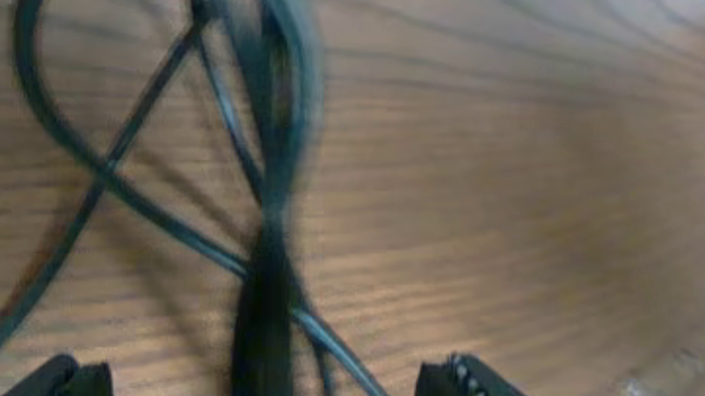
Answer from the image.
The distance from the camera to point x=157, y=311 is 7.3 inches.
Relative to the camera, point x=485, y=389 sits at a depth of 3.3 inches.
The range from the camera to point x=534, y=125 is 13.1 inches.
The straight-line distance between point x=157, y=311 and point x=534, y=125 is 8.7 inches.
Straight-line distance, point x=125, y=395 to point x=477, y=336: 5.8 inches.
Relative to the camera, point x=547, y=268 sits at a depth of 12.2 inches.
